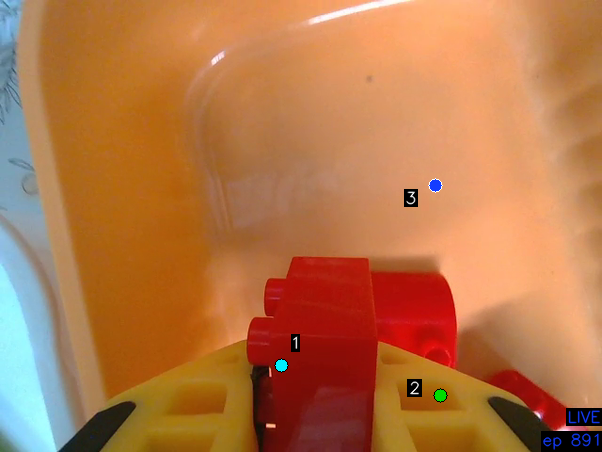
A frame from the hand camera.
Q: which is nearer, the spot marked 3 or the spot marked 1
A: spot marked 1
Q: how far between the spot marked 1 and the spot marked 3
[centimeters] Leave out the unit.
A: 9.5
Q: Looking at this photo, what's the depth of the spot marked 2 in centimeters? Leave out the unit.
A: 6.9
